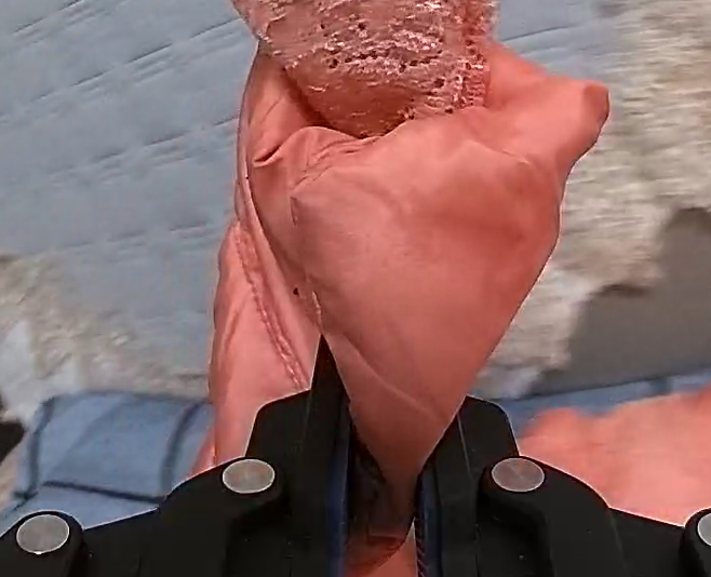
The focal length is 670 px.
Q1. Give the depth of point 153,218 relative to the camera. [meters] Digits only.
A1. 0.456

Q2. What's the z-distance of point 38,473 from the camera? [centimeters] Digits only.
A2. 49.4

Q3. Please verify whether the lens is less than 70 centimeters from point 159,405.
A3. yes

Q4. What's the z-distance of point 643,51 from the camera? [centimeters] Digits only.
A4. 31.5

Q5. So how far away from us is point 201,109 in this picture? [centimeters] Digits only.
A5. 41.1

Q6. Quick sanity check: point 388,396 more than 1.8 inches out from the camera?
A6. yes

